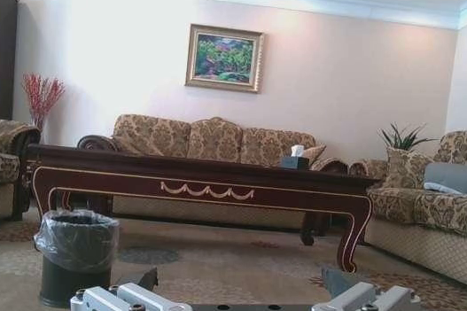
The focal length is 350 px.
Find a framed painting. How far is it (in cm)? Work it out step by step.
Location: (224, 55)
Edges: (189, 54), (260, 62)
Size in the image = √((260 - 189)² + (62 - 54)²) = 71 px
True size ≈ 77.2 cm
Distance = focal length · true size / size in the image = 350 · 77.2 / 71 = 380.6 cm
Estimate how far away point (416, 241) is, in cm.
200.4
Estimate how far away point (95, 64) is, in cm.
366.6
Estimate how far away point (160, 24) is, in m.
3.677
